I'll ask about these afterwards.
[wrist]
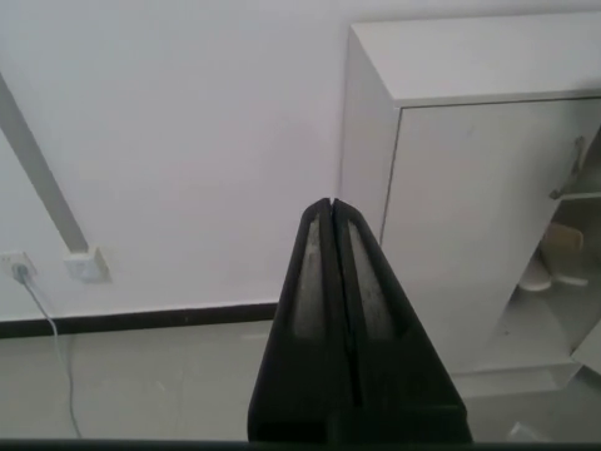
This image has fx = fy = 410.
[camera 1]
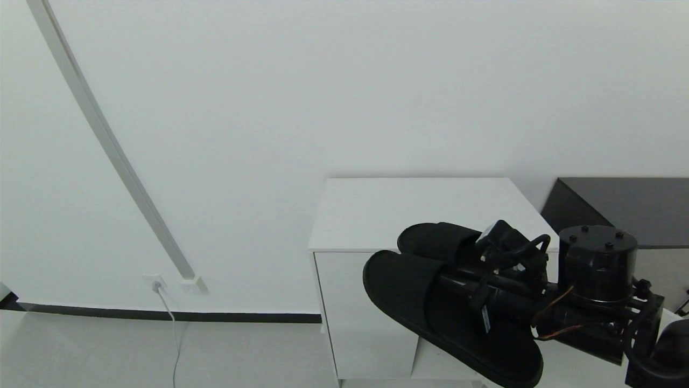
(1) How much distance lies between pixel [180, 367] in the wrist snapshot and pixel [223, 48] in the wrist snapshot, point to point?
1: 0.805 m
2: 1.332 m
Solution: 1
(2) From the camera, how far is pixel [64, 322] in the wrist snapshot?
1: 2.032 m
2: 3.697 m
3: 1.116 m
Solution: 3
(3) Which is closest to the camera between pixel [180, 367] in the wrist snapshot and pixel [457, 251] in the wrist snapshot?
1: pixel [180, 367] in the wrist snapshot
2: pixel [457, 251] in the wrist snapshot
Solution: 2
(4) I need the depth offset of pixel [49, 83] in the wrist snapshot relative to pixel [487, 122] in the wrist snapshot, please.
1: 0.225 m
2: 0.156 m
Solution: 1
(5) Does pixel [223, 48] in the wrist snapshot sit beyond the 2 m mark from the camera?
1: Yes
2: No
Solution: 2
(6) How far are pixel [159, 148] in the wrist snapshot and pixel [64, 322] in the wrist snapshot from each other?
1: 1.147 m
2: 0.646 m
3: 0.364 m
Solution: 2
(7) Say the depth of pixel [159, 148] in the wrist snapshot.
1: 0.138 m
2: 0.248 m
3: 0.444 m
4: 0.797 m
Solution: 4
